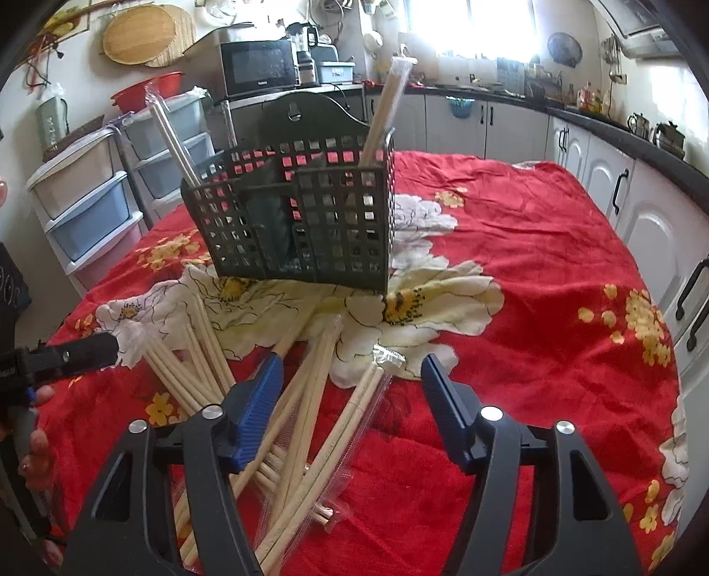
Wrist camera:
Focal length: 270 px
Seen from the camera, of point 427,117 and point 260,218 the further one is point 427,117.
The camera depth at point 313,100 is 18.8 cm.
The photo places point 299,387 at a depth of 15.4 cm.
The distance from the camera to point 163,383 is 15.8 cm.
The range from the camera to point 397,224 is 29.0 cm.
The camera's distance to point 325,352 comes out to 17.4 cm.
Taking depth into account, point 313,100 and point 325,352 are 20.3 cm apart.
